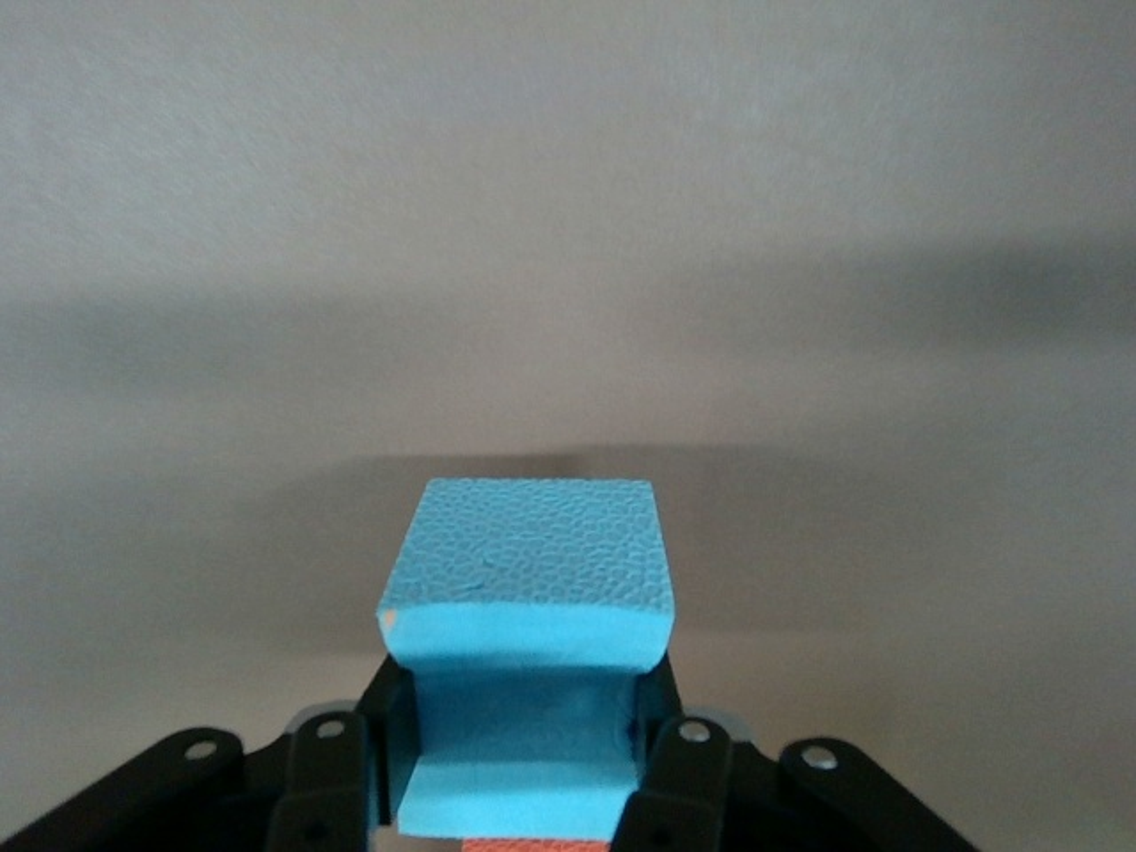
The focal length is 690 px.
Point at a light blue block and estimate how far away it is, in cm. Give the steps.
Position in the image: (526, 607)
Edges: (398, 659), (659, 659)
Apparent size = 659 − 398 = 261 px
Real size ≈ 5.3 cm
Distance = focal length × real size ÷ apparent size = 690 × 5.3 ÷ 261 = 14.0 cm
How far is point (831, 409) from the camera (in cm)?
23.0
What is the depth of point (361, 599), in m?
0.250
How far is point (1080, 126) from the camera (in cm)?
20.5
